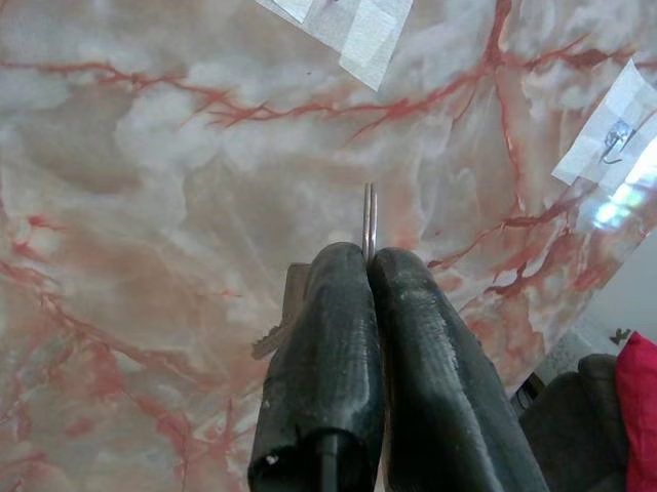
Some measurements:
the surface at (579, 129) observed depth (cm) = 35.9
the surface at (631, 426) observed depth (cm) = 82.8
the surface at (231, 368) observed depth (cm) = 35.6
